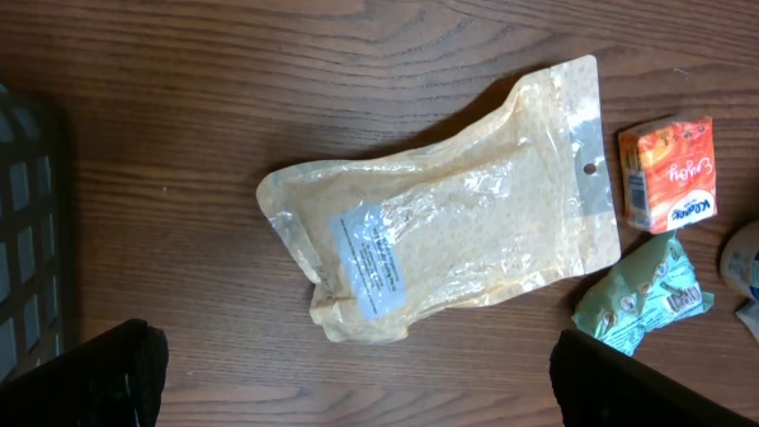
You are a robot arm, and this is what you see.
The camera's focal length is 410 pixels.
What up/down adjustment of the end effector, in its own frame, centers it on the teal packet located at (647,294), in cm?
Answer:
down 11.9 cm
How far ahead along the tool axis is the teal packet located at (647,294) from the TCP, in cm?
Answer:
16.4 cm
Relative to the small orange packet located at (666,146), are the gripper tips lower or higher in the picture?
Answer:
lower
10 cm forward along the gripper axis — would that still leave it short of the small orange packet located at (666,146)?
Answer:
yes
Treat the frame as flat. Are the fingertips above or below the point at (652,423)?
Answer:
above
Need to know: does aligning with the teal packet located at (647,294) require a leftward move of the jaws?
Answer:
no
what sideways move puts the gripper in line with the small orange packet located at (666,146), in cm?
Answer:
right 21.3 cm
